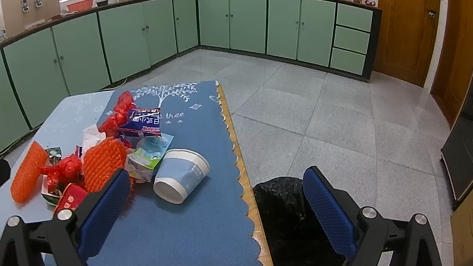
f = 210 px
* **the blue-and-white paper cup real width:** 0.065 m
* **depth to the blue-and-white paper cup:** 0.295 m
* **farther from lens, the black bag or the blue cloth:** the black bag
